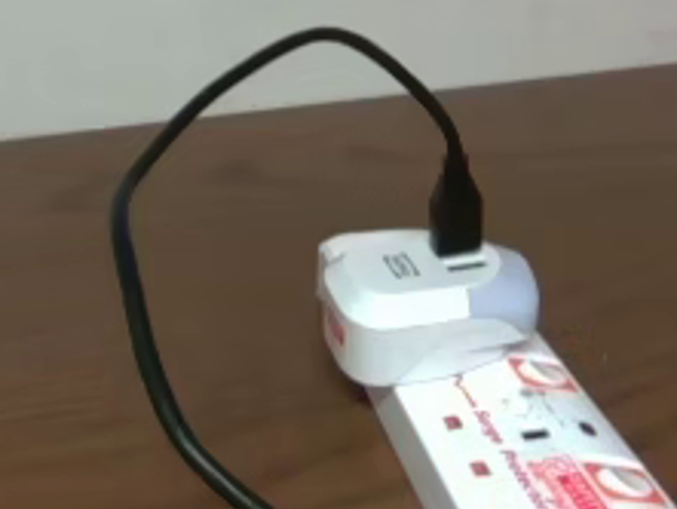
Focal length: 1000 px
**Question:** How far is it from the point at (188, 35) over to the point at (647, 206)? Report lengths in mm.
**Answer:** 265 mm

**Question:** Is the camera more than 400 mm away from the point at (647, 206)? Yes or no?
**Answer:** yes

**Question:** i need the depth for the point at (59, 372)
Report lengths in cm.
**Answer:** 39.5 cm

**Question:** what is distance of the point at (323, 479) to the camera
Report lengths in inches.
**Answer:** 13.7 in

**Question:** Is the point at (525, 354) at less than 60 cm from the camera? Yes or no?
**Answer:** yes

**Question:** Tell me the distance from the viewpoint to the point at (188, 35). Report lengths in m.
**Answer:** 0.593 m

